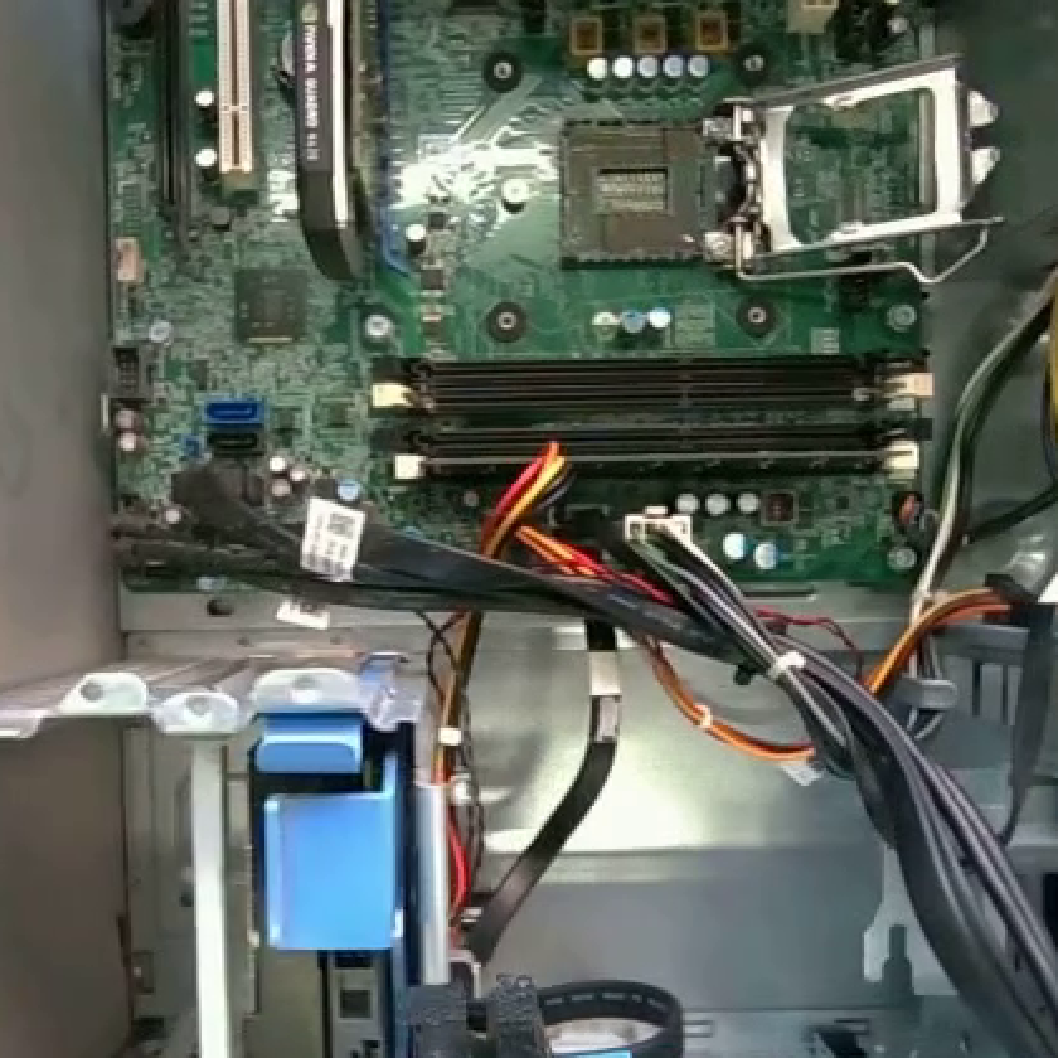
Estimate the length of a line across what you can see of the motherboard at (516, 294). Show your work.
Real size: about 24.2 cm
Opposite edges: (114, 294), (920, 294)
Apparent size = 920 - 114 = 806 px
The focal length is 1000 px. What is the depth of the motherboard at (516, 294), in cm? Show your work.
Distance = focal length * real size / apparent size = 1000 * 24.2 / 806 = 30.0 cm
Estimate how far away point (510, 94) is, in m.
0.298
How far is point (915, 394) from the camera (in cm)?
28.1
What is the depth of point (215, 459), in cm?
30.4
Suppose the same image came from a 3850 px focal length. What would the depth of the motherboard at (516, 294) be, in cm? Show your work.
Distance = focal length * real size / apparent size = 3850 * 24.2 / 806 = 115.6 cm
